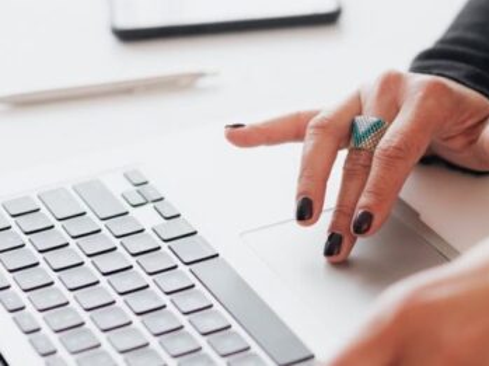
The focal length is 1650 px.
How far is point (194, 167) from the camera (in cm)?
86.6
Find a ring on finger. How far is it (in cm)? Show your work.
Location: (367, 132)
Endpoints: (349, 149), (381, 118)
Size in the image = sqrt((381 - 349)**2 + (149 - 118)**2) = 45 px
Actual size ~ 2.3 cm
Distance from the camera = focal length * actual size / size in the image = 1650 * 2.3 / 45 = 84.3 cm
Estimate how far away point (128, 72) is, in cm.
95.9
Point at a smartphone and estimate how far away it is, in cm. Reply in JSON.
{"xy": [222, 2], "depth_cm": 101.9}
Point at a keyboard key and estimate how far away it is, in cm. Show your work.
Location: (100, 199)
Endpoints: (77, 184), (121, 215)
Size in the image = sqrt((121 - 77)**2 + (215 - 184)**2) = 54 px
Actual size ~ 2.7 cm
Distance from the camera = focal length * actual size / size in the image = 1650 * 2.7 / 54 = 82.5 cm
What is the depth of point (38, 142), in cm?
90.0
